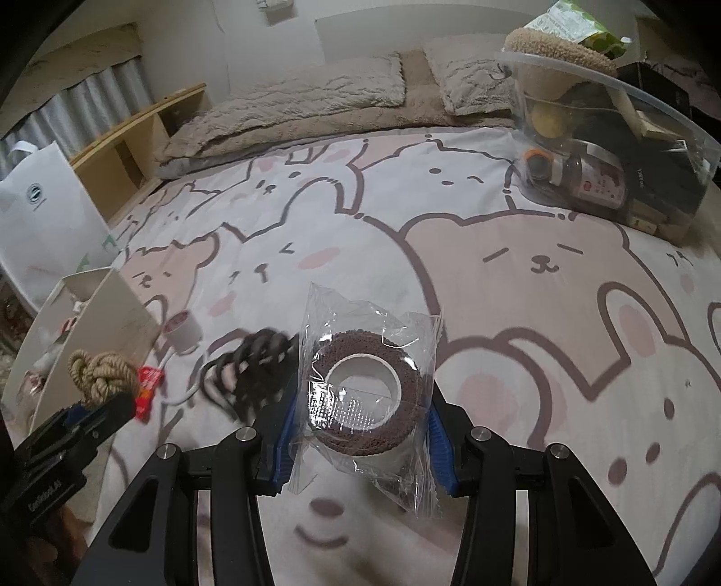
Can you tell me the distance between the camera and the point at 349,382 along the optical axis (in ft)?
0.285

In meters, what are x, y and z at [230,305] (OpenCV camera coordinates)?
(-0.153, -0.005, 0.296)

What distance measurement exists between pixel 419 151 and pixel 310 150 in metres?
0.248

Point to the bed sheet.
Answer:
(518, 279)

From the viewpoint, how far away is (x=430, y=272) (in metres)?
0.265

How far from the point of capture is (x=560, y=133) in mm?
237

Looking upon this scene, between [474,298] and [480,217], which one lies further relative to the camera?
[480,217]

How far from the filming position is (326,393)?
8.5cm

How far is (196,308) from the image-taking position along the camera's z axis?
312 mm

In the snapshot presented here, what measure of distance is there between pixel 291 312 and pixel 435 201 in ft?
0.756

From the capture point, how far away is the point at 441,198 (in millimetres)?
341

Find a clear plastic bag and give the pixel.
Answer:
[367,388]

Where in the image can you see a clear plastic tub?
(631, 148)

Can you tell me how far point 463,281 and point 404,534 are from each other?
0.216m

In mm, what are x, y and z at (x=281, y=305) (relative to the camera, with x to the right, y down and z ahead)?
(-83, -4, 276)

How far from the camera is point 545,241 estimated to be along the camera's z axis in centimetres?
26.2

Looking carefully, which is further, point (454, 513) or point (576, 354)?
point (576, 354)

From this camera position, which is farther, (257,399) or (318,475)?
(257,399)

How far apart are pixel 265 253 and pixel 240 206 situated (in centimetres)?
19.3

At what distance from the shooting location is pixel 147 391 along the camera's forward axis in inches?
9.22
